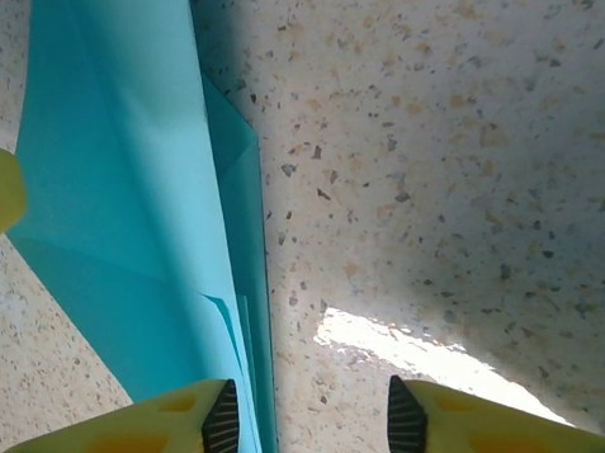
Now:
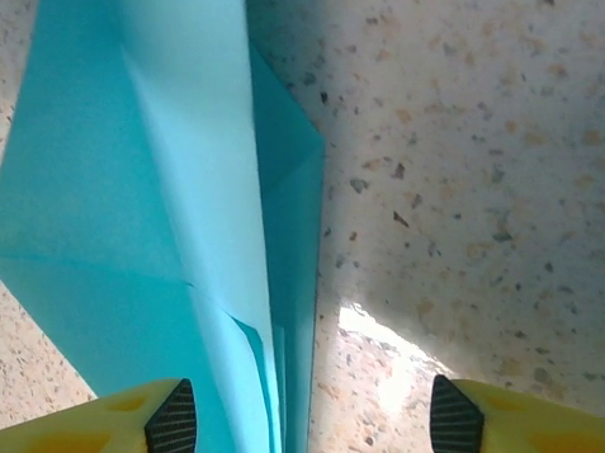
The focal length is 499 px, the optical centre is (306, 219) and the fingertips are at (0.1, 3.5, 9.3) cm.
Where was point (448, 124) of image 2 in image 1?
[349, 106]
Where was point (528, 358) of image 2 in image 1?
[437, 302]
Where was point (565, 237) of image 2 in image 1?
[450, 190]
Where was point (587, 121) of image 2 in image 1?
[452, 87]
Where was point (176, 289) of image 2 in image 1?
[162, 279]
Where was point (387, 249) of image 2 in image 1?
[316, 222]
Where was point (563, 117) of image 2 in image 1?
[434, 87]
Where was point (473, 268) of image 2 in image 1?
[384, 228]
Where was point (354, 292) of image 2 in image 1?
[295, 265]
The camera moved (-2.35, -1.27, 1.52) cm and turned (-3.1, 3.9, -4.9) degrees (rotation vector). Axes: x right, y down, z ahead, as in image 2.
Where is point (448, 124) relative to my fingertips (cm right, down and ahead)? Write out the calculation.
Match in image 1: (349, 106)
Lens distortion: small
With the camera's turn undone = (349, 106) rotated by (3.1, -3.9, 4.9) degrees = (326, 80)
Disparity in x = 326 - 448 = -122 px
Pixels from centre = 326 - 306 = 20 px
Depth = (focal length × move right - pixels from centre × move ahead) / disparity = (499 × (-2.35) - 20 × 1.52) / (-122) = (-1172.65 - 30.4) / (-122) = -1203.05 / (-122) = 9.9 cm
Right of the camera = (x - centre x) × depth / focal length = (448 - 306) × 9.9 / 499 = 2.8 cm
Down from the camera = (y - centre y) × depth / focal length = (124 - 219) × 9.9 / 499 = -1.9 cm
Offset = (right, down, depth) - fingertips = (2.8, -1.9, 9.9) - (0.1, 3.5, 9.3) = (2.7, -5.4, 0.6) cm
Between the fingers? no
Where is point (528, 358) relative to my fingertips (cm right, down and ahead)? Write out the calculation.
Match in image 1: (437, 302)
Lens distortion: small
With the camera's turn undone = (437, 302) rotated by (3.1, -3.9, 4.9) degrees = (394, 283)
Disparity in x = 394 - 528 = -134 px
Pixels from centre = 394 - 306 = 88 px
Depth = (focal length × move right - pixels from centre × move ahead) / disparity = (499 × (-2.35) - 88 × 1.52) / (-134) = (-1172.65 - 133.76) / (-134) = -1306.41 / (-134) = 9.7 cm
Right of the camera = (x - centre x) × depth / focal length = (528 - 306) × 9.7 / 499 = 4.3 cm
Down from the camera = (y - centre y) × depth / focal length = (358 - 219) × 9.7 / 499 = 2.7 cm
Offset = (right, down, depth) - fingertips = (4.3, 2.7, 9.7) - (0.1, 3.5, 9.3) = (4.2, -0.8, 0.4) cm
Between the fingers? maybe
